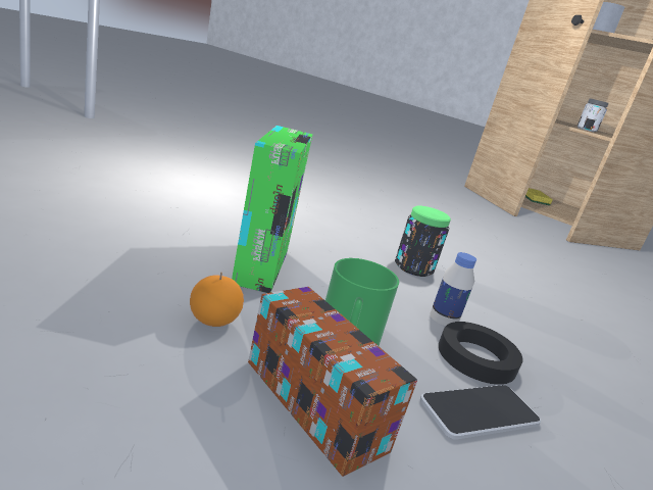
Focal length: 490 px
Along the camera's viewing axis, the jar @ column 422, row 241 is 36 inches out.
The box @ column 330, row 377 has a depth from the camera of 18 inches.
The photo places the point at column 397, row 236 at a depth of 44 inches.
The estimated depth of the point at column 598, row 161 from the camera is 69 inches.
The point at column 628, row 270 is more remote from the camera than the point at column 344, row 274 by 23 inches.
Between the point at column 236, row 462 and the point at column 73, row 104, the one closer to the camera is the point at column 236, row 462.
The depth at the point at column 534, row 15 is 59 inches.
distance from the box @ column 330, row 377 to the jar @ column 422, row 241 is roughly 19 inches
